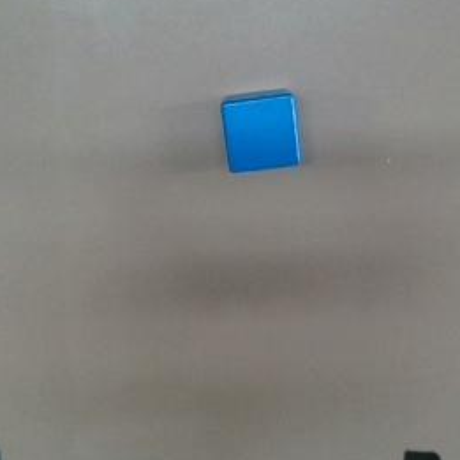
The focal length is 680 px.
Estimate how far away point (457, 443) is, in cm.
58.8
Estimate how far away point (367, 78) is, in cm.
50.4
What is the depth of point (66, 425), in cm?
57.9
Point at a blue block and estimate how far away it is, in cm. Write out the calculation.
Pixel: (261, 129)
Edge pixels: (257, 94), (265, 168)
Apparent size = sqrt((265 - 257)^2 + (168 - 94)^2) = 74 px
Real size ≈ 5.0 cm
Distance from the camera = focal length * real size / apparent size = 680 * 5.0 / 74 = 45.9 cm
